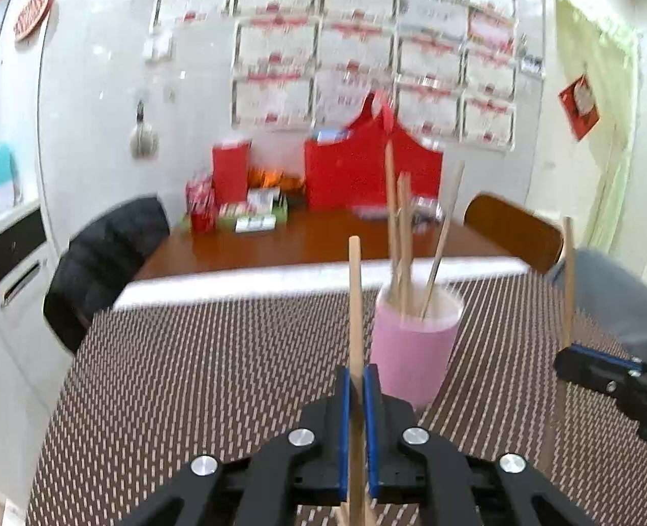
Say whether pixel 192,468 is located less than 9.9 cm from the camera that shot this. yes
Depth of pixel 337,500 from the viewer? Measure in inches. about 2.3 in
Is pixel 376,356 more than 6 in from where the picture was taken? yes
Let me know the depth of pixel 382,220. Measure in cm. about 84.1 cm
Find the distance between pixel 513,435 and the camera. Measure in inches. about 9.4 in
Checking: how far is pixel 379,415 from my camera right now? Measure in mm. about 81 mm
